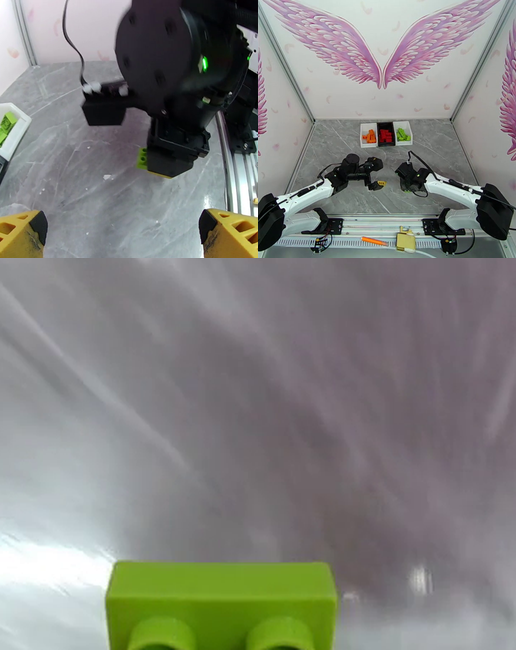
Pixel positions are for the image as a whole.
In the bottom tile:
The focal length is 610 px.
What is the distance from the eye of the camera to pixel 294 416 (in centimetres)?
12.0

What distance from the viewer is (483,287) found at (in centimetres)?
11.4

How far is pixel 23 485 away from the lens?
12.2cm

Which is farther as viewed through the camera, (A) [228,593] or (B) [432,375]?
(B) [432,375]

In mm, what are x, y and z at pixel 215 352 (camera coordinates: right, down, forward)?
(-8, -20, 116)

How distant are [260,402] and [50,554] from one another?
0.057 m

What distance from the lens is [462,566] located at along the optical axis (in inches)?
5.06

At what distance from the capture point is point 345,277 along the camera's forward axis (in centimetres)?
11.3

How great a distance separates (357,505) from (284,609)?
0.050 metres

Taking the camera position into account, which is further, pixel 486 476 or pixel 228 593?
pixel 486 476

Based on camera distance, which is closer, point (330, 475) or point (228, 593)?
point (228, 593)

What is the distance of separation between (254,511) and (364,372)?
0.118ft

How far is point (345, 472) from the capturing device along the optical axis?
0.403ft

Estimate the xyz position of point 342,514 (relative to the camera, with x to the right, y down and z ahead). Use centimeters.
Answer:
(1.8, 1.3, 12.5)

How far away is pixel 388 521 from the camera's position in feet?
0.412

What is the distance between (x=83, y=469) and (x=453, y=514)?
0.260 ft

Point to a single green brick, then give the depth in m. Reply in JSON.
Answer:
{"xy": [222, 612], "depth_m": 0.078}

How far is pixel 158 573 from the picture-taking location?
0.272 feet
